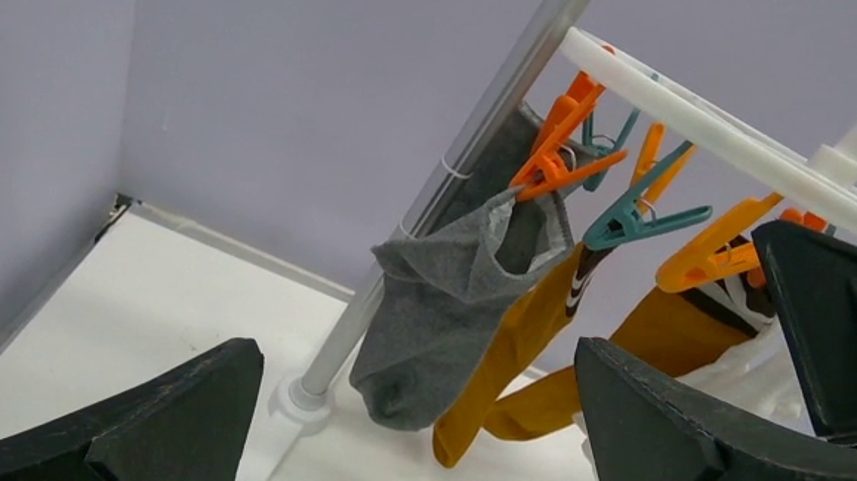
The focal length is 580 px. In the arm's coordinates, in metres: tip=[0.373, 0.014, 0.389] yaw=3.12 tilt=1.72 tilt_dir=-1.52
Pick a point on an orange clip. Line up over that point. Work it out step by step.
Orange clip: pixel (545, 173)
Going straight down, the gripper lands: below the image
Gap right in the image ≈ 0.068 m
Gap up in the image ≈ 0.144 m
Image right, in the arm's axes = (cos(yaw), sin(yaw)) = (cos(3.12), sin(3.12)) = (-1.000, 0.022)
Image up, in the arm's axes = (-sin(yaw), cos(yaw)) = (-0.022, -1.000)
Move = gap right · image right + gap up · image up = 0.068 · (-1.000, 0.022) + 0.144 · (-0.022, -1.000) = (-0.071, -0.143) m
Goal = tip + move = (0.373, 0.014) + (-0.071, -0.143) = (0.302, -0.129) m
Length of the move = √((-0.071)² + (-0.143)²) = 0.160 m
Lined up before the move (within 0.02 m)? 0.160 ≥ 0.02, so no
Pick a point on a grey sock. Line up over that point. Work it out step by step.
Grey sock: pixel (453, 280)
Going straight down, the gripper lands: below the image
Gap right in the image ≈ 0.053 m
Gap up in the image ≈ 0.134 m
Image right, in the arm's axes = (cos(yaw), sin(yaw)) = (cos(3.12), sin(3.12)) = (-1.000, 0.022)
Image up, in the arm's axes = (-sin(yaw), cos(yaw)) = (-0.022, -1.000)
Move = gap right · image right + gap up · image up = 0.053 · (-1.000, 0.022) + 0.134 · (-0.022, -1.000) = (-0.056, -0.133) m
Goal = tip + move = (0.373, 0.014) + (-0.056, -0.133) = (0.317, -0.119) m
Length of the move = √((-0.056)² + (-0.133)²) = 0.144 m
Lined up before the move (within 0.02 m)? 0.144 ≥ 0.02, so no
